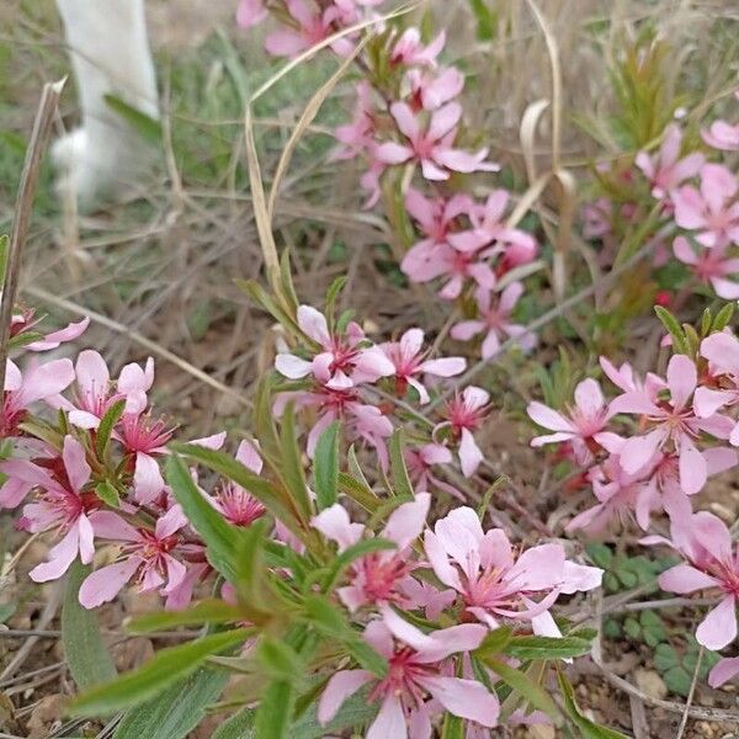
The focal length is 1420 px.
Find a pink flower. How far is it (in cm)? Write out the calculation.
Position in the image: (414, 680)
Endpoints: (324, 689), (483, 685)
Apparent span = √((483 - 324)² + (689 - 685)²) = 159 px
Actual span ≈ 2.3 cm
Depth = focal length · actual span / apparent span = 1420 · 2.3 / 159 = 20.5 cm
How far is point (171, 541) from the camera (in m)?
0.24
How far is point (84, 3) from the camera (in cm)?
37.3
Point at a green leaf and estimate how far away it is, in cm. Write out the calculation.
Position in the image: (155, 674)
Endpoints: (72, 713), (253, 629)
Apparent span = √((253 - 72)² + (713 - 629)²) = 200 px
Actual span ≈ 2.6 cm
Depth = focal length · actual span / apparent span = 1420 · 2.6 / 200 = 18.5 cm
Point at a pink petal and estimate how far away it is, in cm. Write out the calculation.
Position in the image: (464, 698)
Endpoints: (419, 679), (498, 714)
Apparent span = √((498 - 419)² + (714 - 679)²) = 86 px
Actual span ≈ 1.3 cm
Depth = focal length · actual span / apparent span = 1420 · 1.3 / 86 = 21.5 cm
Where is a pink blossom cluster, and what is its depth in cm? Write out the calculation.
Position in the image: (378, 392)
Endpoints: (282, 352), (482, 453)
Apparent span = √((482 - 282)² + (453 - 352)²) = 224 px
Actual span ≈ 4.2 cm
Depth = focal length · actual span / apparent span = 1420 · 4.2 / 224 = 26.6 cm
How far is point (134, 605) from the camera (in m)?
0.31
